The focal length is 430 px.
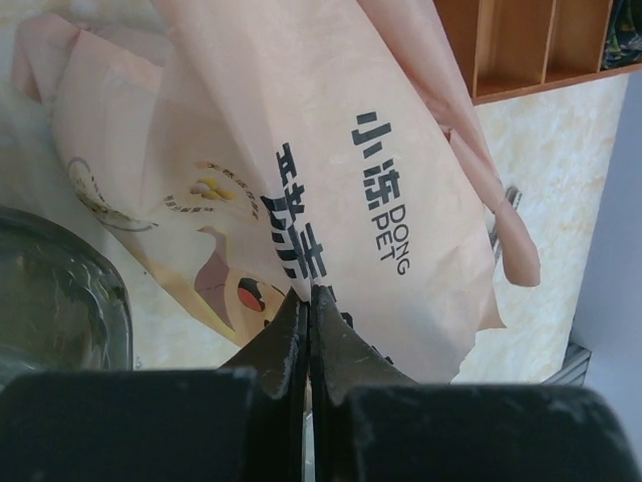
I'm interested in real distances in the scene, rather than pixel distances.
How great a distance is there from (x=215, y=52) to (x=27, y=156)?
6.47 inches

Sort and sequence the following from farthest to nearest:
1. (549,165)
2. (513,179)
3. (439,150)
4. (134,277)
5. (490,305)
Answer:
(549,165)
(513,179)
(134,277)
(490,305)
(439,150)

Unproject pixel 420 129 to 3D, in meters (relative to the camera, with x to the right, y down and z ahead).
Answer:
(0.033, -0.037, 0.145)

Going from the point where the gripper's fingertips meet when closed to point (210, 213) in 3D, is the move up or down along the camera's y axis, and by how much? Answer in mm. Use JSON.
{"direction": "up", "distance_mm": 30}

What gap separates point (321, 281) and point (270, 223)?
0.029 metres

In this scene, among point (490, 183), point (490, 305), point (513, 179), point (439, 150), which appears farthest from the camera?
point (513, 179)

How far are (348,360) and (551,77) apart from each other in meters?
0.386

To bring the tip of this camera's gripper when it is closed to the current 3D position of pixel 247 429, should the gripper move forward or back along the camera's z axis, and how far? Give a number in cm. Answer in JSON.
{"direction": "back", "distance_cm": 11.6}

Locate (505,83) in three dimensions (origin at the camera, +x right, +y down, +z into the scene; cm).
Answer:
(15.1, -12.9, 35.8)

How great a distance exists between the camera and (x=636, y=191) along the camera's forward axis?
0.615 m

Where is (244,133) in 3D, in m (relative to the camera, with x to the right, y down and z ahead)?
(-0.021, -0.029, 0.115)

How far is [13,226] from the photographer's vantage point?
0.164 metres

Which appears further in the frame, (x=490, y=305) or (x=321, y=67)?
(x=490, y=305)

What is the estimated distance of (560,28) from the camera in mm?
405

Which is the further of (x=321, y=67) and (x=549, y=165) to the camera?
(x=549, y=165)

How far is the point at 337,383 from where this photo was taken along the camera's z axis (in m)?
0.071

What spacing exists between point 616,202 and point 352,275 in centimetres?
63.8

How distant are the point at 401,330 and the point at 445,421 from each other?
5.74 inches

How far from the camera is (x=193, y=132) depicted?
0.415 feet

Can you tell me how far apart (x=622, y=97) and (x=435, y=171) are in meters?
0.518

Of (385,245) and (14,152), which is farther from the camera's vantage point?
(14,152)

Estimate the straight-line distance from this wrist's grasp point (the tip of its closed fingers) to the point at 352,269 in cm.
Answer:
1.8

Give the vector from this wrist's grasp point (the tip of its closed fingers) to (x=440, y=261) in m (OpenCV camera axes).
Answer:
(0.052, -0.011, 0.028)

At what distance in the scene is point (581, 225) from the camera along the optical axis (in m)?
0.580

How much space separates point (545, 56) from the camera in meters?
0.342

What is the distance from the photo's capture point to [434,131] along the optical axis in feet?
0.488

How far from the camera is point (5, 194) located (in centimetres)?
21.5
